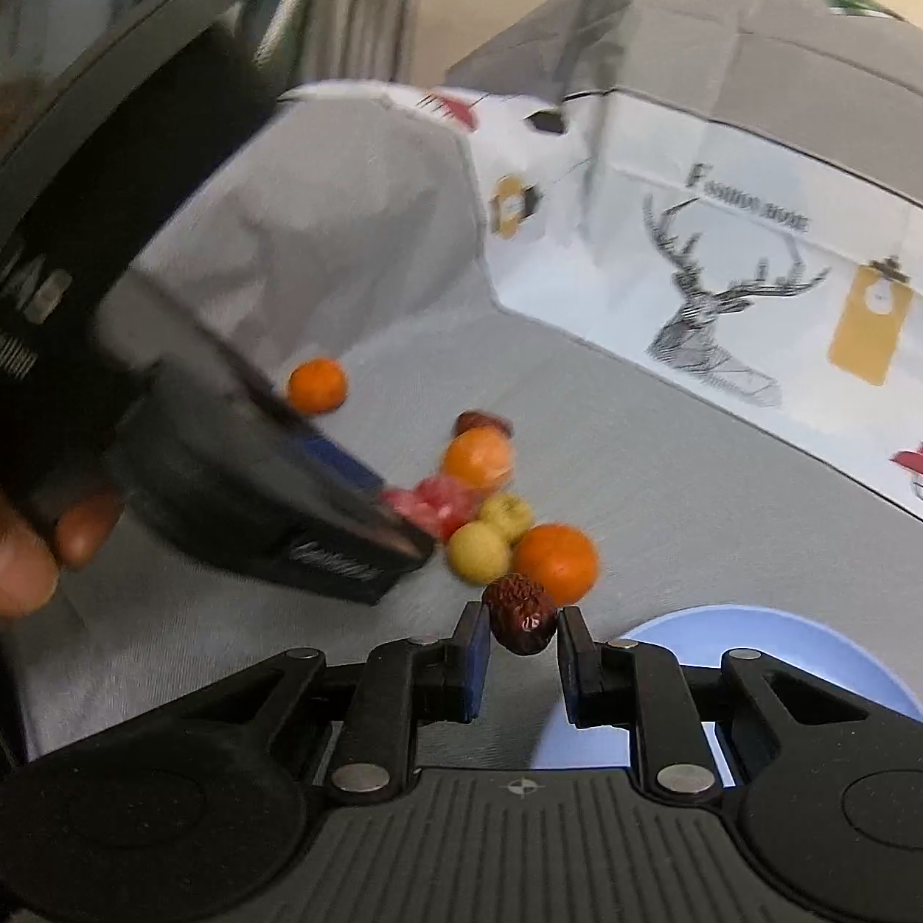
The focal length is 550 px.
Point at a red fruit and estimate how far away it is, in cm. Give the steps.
Pixel: (453, 502)
Edge pixels: (434, 475), (462, 526)
Size in pixels = √((462 - 434)² + (526 - 475)²) = 58 px
Actual size ≈ 2.8 cm
Depth = focal length × actual size / size in pixels = 550 × 2.8 / 58 = 26.6 cm
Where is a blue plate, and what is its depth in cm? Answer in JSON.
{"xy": [699, 635], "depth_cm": 22.5}
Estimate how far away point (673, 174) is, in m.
0.48
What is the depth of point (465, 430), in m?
0.31
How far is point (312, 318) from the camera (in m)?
0.34
